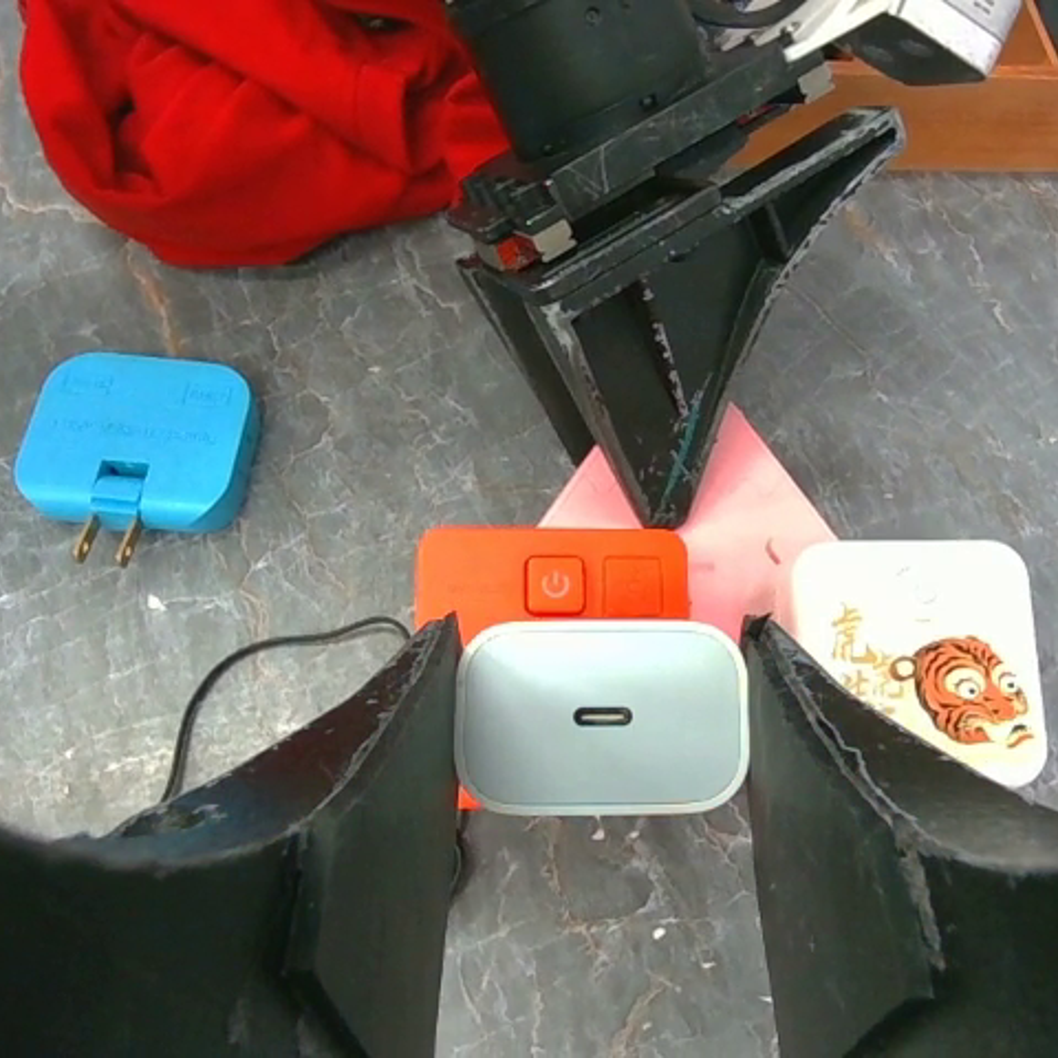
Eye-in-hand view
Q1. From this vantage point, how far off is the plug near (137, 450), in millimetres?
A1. 294 mm or so.

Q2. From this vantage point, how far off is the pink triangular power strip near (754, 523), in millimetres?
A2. 275 mm or so.

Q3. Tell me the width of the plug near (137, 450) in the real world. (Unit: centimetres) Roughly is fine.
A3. 7 cm, roughly.

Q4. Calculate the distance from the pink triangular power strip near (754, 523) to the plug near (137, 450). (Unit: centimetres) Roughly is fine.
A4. The distance is about 19 cm.

